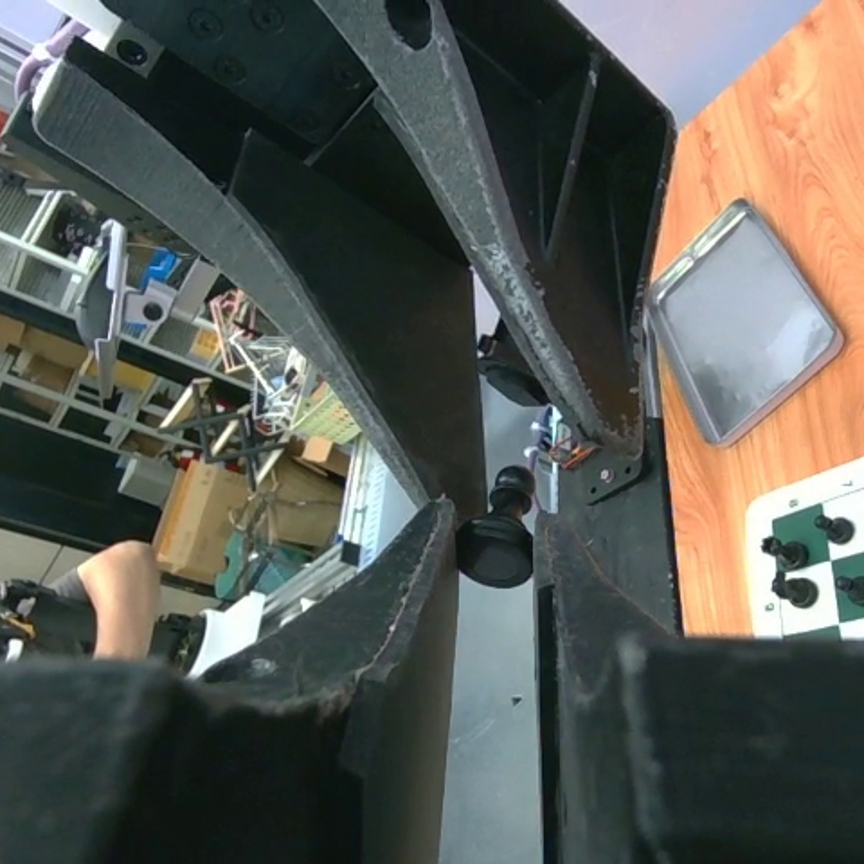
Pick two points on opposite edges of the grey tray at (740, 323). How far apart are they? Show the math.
True span ≈ 12.1 cm
Edge pixels: (673, 373), (797, 269)
Span in pixels = sqrt((797 - 673)^2 + (373 - 269)^2) = 162 px
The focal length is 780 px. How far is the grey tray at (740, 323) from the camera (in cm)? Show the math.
Distance = focal length * true span / span in pixels = 780 * 12.1 / 162 = 58.3 cm
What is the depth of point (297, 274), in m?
0.157
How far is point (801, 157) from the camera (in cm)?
59.7
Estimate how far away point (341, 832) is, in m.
0.062
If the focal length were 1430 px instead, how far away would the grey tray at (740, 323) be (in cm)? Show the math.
Distance = focal length * true span / span in pixels = 1430 * 12.1 / 162 = 106.8 cm
